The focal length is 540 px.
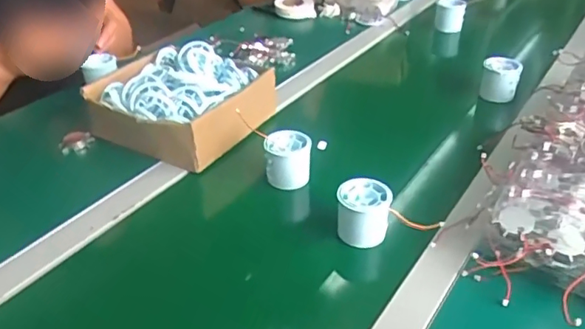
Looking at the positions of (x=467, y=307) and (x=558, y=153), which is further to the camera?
(x=558, y=153)

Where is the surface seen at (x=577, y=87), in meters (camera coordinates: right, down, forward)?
(0.381, -0.103, 0.726)

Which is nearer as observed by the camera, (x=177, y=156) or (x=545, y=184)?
(x=545, y=184)

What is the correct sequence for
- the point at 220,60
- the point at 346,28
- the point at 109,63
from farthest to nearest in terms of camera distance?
the point at 346,28 → the point at 109,63 → the point at 220,60

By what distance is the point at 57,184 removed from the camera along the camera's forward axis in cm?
68.5

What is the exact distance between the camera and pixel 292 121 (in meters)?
1.212

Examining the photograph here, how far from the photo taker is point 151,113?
26.20 inches

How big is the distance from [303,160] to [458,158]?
13.35 inches

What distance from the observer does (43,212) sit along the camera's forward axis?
0.651 m

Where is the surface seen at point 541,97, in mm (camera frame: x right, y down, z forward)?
(337, -92, 735)

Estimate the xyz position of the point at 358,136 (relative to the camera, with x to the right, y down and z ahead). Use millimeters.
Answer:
(153, -66, 1256)

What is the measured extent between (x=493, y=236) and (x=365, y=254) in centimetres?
13.8

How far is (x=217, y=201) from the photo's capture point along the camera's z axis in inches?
26.52

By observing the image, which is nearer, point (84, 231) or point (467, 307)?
point (467, 307)

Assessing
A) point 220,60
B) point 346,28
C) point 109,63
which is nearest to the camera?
point 220,60

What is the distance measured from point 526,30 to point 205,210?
57.29 inches

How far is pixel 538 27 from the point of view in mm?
1783

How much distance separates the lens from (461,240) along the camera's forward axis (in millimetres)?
551

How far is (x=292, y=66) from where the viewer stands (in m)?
0.944

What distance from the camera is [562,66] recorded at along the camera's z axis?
777 millimetres

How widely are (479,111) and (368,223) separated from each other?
0.367 metres

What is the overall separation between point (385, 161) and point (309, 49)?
14.51 inches

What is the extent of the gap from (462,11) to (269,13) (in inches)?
15.00
